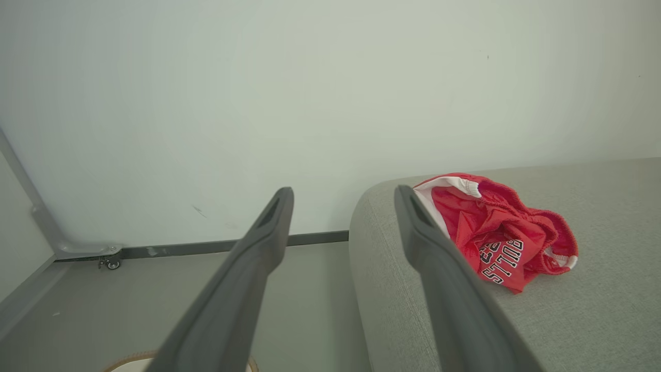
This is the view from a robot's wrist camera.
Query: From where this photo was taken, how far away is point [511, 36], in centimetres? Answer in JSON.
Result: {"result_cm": 64.5}
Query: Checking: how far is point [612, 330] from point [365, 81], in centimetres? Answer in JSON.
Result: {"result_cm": 67.1}
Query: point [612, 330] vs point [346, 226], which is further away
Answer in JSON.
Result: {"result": "point [346, 226]"}
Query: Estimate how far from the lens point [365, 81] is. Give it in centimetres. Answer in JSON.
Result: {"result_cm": 68.9}
